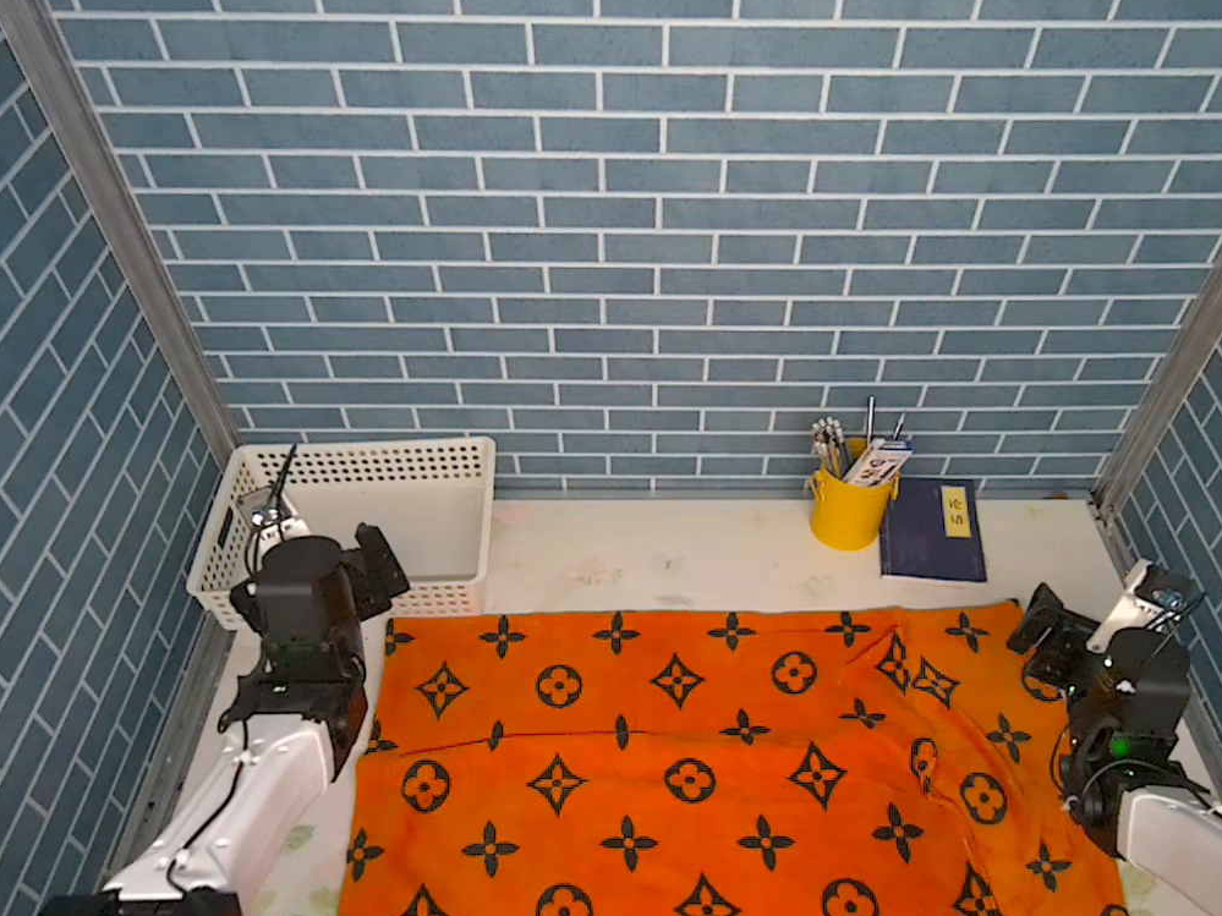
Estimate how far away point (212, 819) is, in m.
0.506
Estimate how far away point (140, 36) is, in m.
0.824
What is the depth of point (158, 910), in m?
0.448
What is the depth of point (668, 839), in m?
0.914
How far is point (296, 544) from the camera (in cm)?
67.6
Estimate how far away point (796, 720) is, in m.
0.995
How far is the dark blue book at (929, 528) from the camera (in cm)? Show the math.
True size ≈ 14.2 cm
Opposite edges: (876, 528), (982, 528)
Size in pixels = 982 − 876 = 106 px
Focal length ≈ 900 px
Depth = focal length × true size ÷ size in pixels = 900 × 14.2 ÷ 106 = 120.6 cm
